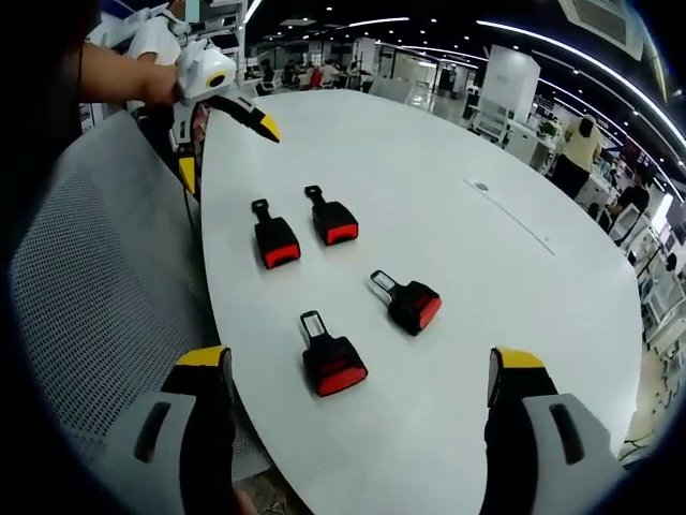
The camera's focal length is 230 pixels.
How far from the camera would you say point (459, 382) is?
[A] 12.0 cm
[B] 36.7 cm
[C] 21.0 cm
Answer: C
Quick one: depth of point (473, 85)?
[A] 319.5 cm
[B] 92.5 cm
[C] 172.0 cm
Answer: A
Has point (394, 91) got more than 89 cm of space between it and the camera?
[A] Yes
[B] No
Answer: A
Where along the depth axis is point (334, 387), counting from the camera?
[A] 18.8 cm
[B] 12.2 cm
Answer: A
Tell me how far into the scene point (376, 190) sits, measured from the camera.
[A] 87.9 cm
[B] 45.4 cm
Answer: B
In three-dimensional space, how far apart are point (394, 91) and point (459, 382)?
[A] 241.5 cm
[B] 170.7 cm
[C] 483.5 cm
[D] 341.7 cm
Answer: B
